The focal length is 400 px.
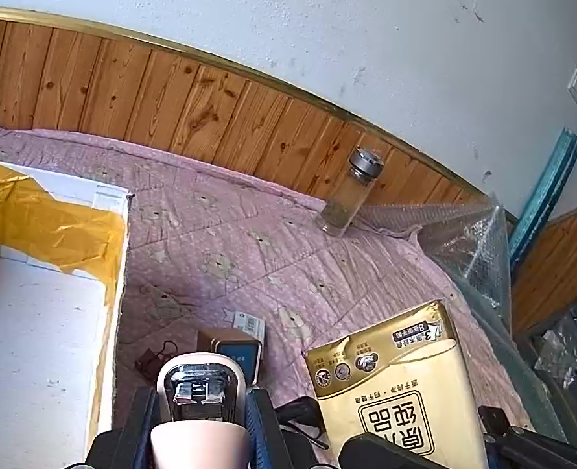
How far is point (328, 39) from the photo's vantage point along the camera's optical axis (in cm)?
72.2

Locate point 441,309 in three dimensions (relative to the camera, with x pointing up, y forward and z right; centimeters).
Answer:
(-2.2, 11.9, 4.9)

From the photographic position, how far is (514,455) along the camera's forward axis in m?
0.12

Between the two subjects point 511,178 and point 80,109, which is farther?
point 511,178

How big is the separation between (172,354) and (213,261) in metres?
0.19

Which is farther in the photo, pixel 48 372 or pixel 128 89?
pixel 128 89

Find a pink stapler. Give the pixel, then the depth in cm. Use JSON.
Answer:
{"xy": [197, 439], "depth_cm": 8.3}

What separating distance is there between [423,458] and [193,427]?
0.245 feet

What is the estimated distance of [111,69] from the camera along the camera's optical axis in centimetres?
62.7

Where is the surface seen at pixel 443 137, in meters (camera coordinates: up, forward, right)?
(0.245, 0.923, 0.390)

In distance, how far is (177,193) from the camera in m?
0.66

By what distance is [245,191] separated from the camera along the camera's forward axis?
81.1 centimetres

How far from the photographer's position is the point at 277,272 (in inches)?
23.76

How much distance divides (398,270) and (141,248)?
1.886 feet

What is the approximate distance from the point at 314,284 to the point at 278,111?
363 millimetres

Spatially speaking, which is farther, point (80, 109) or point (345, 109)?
point (345, 109)

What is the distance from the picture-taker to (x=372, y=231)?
0.99 m

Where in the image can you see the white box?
(109, 322)

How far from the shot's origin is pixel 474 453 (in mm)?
102
